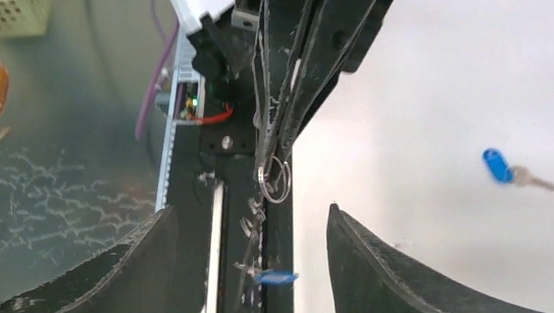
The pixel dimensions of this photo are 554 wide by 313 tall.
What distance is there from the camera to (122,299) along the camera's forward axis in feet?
0.276

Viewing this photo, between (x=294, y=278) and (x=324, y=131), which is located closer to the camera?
(x=294, y=278)

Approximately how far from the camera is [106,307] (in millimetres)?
75

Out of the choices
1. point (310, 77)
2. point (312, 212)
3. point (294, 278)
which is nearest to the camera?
point (310, 77)

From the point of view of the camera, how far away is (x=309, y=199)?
0.534 meters

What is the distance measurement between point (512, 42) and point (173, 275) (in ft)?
1.855

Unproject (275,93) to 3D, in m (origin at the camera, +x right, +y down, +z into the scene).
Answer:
(-0.001, -0.030, 0.211)

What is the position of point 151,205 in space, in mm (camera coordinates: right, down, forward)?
(-152, 59, 523)

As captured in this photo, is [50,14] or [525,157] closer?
[525,157]

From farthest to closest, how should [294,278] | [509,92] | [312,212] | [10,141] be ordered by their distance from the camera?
[509,92] > [10,141] > [312,212] > [294,278]

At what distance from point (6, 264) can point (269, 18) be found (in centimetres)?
46.4

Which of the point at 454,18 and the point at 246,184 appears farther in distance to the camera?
the point at 454,18

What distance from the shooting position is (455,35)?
654mm

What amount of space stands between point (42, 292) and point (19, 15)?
0.665 m

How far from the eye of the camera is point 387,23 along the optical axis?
66.5 cm

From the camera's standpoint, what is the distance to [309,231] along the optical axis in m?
0.515

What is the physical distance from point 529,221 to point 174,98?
46.5 cm

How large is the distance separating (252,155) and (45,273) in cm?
27.9

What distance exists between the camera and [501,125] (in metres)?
0.581

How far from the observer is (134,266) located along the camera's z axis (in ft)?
0.304

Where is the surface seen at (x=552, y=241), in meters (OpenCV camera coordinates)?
(0.312, 0.096, 0.508)

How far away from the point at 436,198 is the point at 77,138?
461 mm

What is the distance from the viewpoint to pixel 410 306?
2.87 inches
